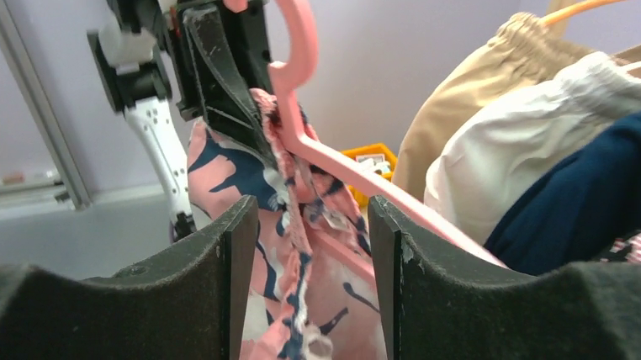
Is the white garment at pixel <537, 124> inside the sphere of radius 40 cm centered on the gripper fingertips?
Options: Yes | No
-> Yes
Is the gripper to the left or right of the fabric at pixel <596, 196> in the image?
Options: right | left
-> left
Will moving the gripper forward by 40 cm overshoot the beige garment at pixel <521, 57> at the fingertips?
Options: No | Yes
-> Yes
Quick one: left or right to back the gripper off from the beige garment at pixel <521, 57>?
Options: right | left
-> left
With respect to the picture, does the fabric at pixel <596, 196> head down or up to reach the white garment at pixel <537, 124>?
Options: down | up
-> up
